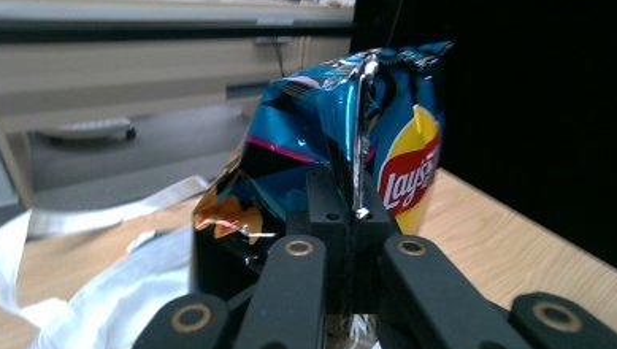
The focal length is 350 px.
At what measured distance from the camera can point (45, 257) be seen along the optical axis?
36.8 cm

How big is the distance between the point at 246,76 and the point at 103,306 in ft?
4.351

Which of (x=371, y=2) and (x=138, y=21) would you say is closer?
(x=138, y=21)

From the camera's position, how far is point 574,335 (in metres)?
0.051

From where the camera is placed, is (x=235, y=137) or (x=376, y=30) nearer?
(x=376, y=30)

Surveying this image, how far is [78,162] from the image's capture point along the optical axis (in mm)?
1511

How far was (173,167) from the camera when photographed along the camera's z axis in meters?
1.570

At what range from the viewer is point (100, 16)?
1.043 meters

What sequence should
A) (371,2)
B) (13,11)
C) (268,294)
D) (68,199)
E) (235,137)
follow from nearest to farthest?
(268,294)
(13,11)
(68,199)
(371,2)
(235,137)

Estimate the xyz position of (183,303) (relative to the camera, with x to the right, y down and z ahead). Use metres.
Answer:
(-0.021, 0.022, 0.058)

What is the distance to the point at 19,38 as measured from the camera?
0.936 metres

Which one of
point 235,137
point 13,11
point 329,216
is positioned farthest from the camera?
point 235,137

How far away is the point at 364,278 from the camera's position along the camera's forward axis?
86mm

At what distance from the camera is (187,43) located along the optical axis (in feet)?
4.169

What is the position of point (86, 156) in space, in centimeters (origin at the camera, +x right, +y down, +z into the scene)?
(-103.3, -8.5, 156.6)

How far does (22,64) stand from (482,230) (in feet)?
4.331

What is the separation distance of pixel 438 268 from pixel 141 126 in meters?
2.063

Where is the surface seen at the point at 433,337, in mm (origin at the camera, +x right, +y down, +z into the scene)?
(19, 25, 53)

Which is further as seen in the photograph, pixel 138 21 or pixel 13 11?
pixel 138 21

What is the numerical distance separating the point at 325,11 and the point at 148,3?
710 mm

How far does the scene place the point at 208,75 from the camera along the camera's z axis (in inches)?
54.36

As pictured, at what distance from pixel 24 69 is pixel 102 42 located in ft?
0.830

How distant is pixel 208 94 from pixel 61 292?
1194 millimetres
